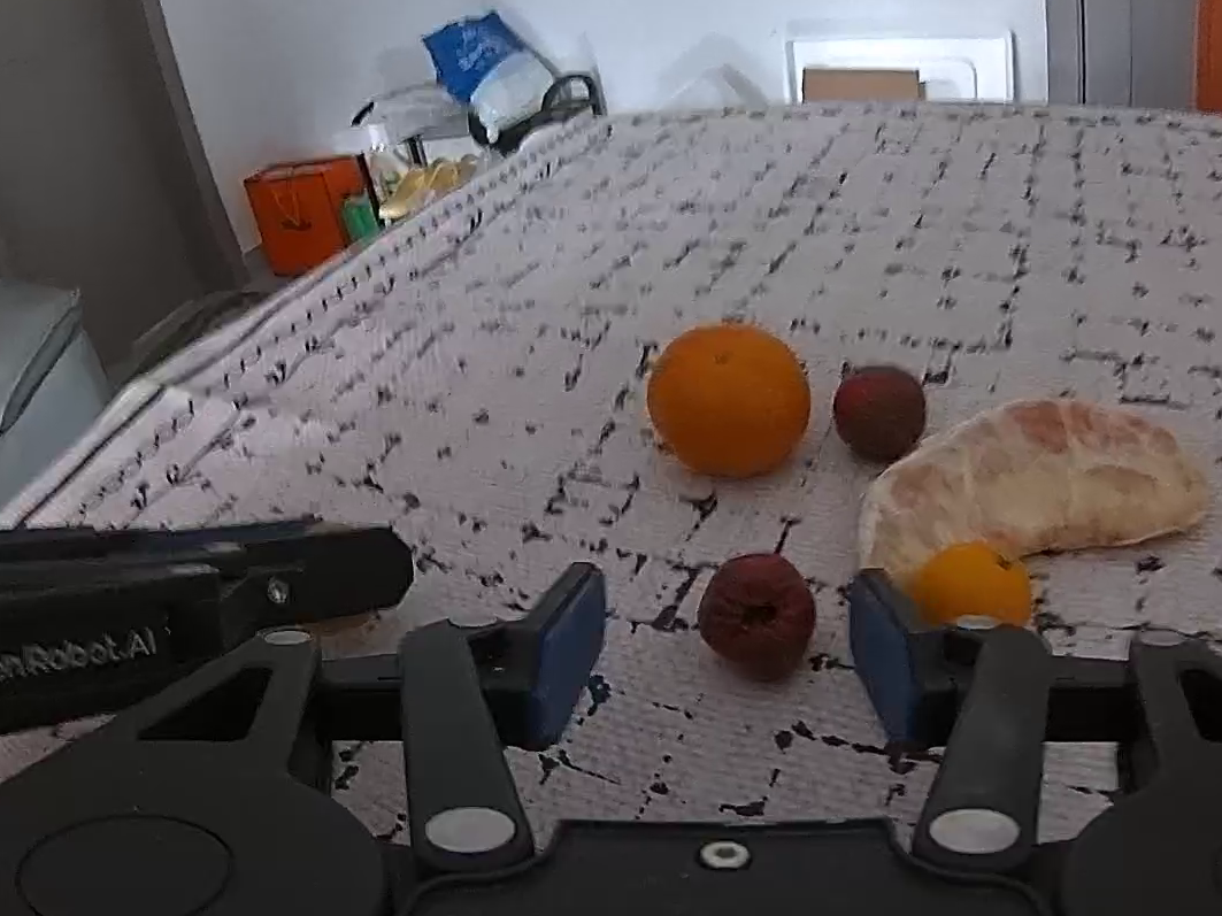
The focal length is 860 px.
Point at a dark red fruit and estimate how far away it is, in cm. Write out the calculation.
Pixel: (754, 607)
Endpoints: (714, 577), (806, 651)
Size in pixels = sqrt((806 - 714)**2 + (651 - 577)**2) = 118 px
Real size ~ 2.4 cm
Depth = focal length * real size / size in pixels = 860 * 2.4 / 118 = 17.5 cm
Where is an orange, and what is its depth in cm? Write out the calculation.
Pixel: (729, 394)
Endpoints: (647, 400), (809, 400)
Size in pixels = 809 - 647 = 162 px
Real size ~ 4.2 cm
Depth = focal length * real size / size in pixels = 860 * 4.2 / 162 = 22.3 cm
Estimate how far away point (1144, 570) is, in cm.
17.6
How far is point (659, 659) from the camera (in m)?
0.18
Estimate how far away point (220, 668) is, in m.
0.08
